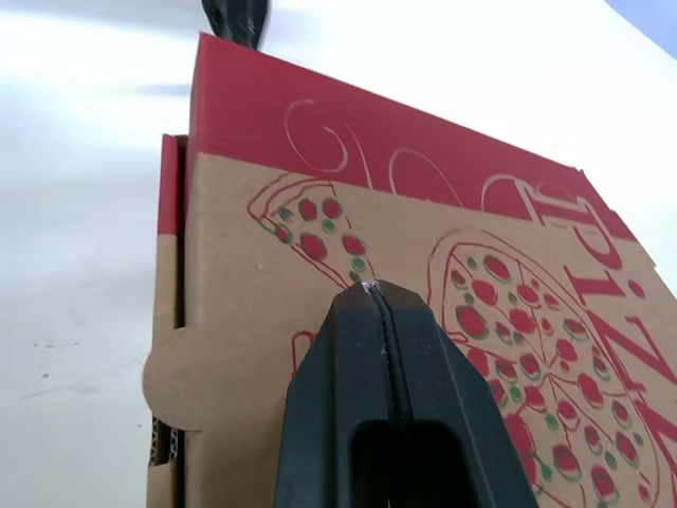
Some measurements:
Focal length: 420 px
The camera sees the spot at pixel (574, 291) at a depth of 6.2 inches.
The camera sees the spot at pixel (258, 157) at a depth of 4.6 inches.
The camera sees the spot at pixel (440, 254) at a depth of 5.3 inches.
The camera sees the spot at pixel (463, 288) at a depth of 5.2 inches.
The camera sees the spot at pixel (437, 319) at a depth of 4.7 inches.
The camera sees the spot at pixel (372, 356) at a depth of 2.7 inches.
